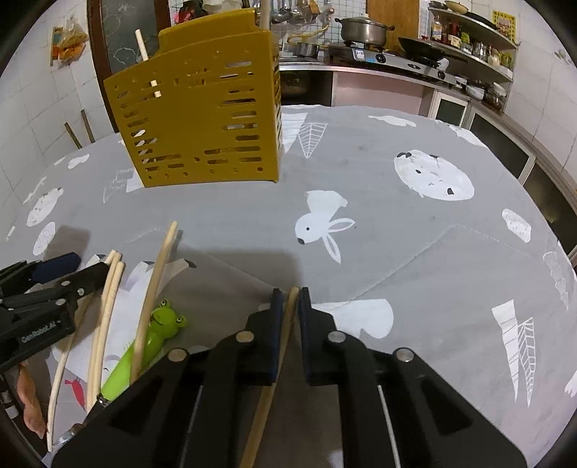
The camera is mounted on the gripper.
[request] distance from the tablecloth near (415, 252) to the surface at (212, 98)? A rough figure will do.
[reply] 19 cm.
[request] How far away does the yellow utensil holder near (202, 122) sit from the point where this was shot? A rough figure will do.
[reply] 15 cm.
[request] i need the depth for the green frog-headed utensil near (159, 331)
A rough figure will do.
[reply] 10 cm.
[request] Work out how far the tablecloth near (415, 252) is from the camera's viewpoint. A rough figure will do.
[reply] 14 cm.
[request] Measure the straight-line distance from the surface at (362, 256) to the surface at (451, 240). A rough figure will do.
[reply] 8 cm.
